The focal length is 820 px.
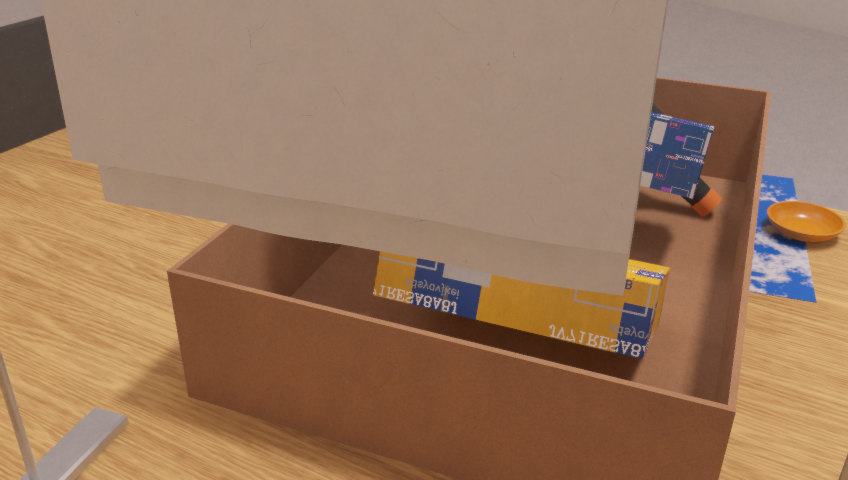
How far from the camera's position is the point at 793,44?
3.704 metres

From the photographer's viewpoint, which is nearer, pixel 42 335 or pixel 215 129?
pixel 215 129

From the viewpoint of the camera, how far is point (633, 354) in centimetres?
59.0

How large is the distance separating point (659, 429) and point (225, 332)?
0.315m

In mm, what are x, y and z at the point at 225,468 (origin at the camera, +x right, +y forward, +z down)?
(-145, 598, 166)

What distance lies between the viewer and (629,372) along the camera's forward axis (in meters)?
0.691

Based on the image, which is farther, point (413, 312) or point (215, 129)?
point (413, 312)

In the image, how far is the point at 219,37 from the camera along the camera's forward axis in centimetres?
34.3

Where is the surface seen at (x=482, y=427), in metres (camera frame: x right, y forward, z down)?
(0.040, 0.557, 0.127)

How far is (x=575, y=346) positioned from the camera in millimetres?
722

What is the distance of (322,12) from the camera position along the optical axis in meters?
0.323

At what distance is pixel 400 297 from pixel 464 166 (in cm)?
32.7

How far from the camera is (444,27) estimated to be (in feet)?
1.014

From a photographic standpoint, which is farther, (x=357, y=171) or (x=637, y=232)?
(x=637, y=232)

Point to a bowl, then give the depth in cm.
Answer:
[805, 221], 92.6 cm

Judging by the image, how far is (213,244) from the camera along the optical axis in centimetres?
64.7

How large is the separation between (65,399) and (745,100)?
79.4 cm

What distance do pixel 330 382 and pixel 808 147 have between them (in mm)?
2503
